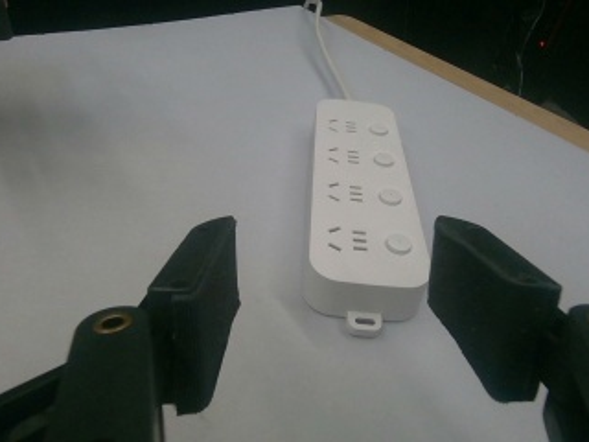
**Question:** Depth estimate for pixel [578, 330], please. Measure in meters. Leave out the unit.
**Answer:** 0.062

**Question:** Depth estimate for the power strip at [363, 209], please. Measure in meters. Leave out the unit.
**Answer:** 0.245

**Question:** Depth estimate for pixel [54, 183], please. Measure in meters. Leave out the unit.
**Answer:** 0.280

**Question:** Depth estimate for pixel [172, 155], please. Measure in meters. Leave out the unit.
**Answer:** 0.319

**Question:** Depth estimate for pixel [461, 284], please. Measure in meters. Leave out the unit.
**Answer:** 0.085

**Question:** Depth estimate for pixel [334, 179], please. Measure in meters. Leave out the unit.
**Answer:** 0.265

